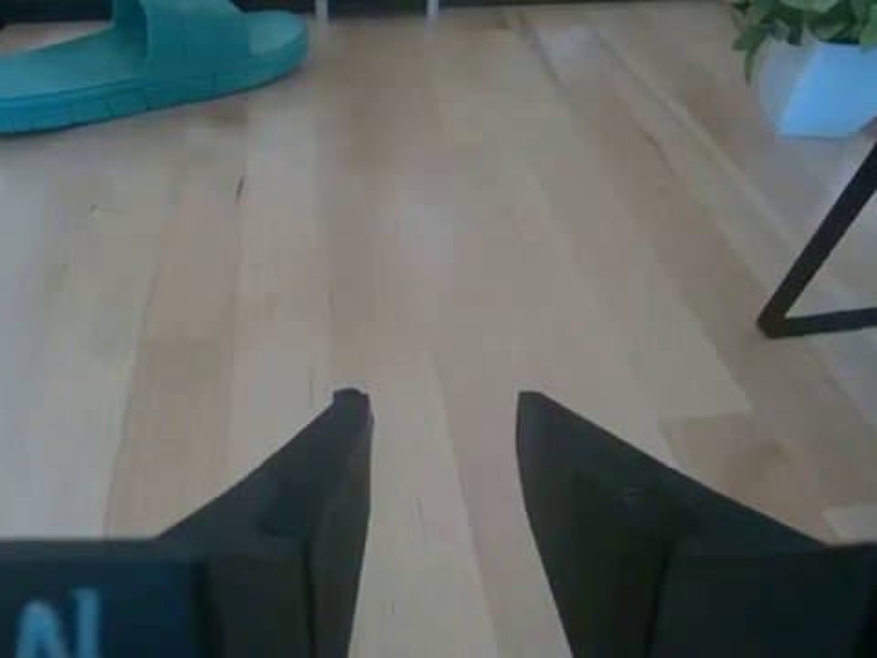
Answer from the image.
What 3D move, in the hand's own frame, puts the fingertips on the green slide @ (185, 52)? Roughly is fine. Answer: Head 160 mm to the left, 94 mm up and 376 mm forward.
